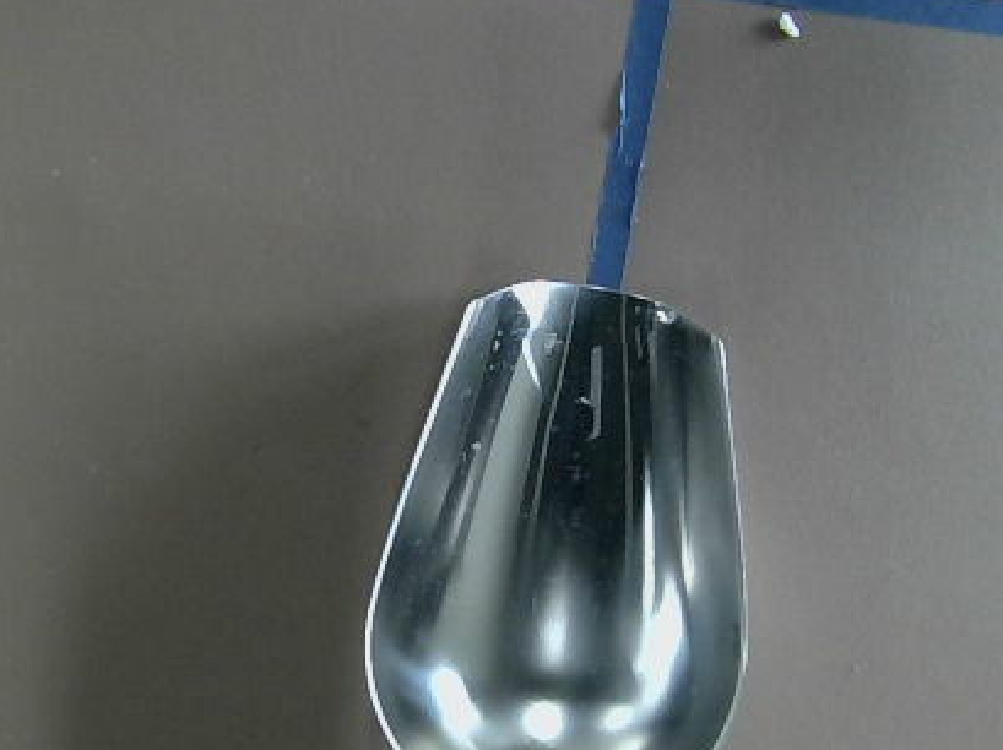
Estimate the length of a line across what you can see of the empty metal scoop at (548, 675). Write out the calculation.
Real span ~ 9.8 cm
Edge pixels: (371, 675), (739, 675)
Span in the image = 739 - 371 = 368 px
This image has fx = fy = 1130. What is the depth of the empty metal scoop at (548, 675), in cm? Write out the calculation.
Depth = focal length * real span / span in the image = 1130 * 9.8 / 368 = 30.1 cm
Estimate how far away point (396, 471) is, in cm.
33.1
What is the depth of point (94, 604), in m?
0.338
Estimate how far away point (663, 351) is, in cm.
31.1
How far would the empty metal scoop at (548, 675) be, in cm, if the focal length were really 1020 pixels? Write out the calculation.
Depth = focal length * real span / span in the image = 1020 * 9.8 / 368 = 27.2 cm
